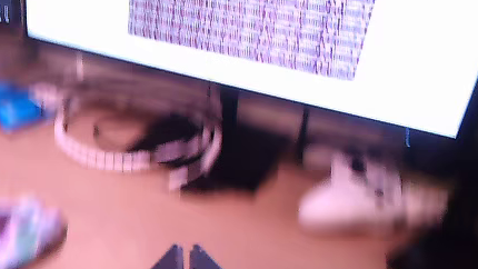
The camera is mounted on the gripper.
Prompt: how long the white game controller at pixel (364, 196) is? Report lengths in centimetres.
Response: 15.3 centimetres

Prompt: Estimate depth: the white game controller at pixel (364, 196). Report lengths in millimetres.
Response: 521 millimetres

